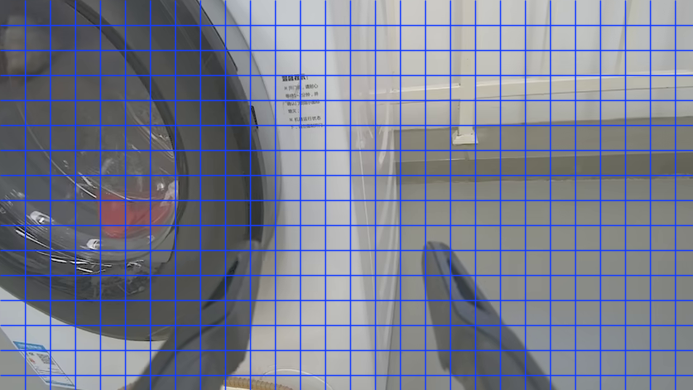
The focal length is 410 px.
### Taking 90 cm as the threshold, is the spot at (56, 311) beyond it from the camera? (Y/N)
N

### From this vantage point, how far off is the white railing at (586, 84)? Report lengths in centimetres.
101.9

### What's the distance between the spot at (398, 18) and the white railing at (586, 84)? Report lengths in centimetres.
49.7

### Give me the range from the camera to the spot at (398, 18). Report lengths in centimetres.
100.3

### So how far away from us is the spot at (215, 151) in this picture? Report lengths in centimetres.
31.5

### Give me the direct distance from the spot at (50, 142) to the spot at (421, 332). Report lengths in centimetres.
60.3

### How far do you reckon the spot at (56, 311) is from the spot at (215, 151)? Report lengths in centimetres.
33.0

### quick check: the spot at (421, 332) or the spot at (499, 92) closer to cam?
spot at (421, 332)

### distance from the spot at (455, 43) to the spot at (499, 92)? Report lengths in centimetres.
16.7

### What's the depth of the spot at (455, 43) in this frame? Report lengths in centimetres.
101.5

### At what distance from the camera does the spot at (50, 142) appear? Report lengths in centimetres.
45.6

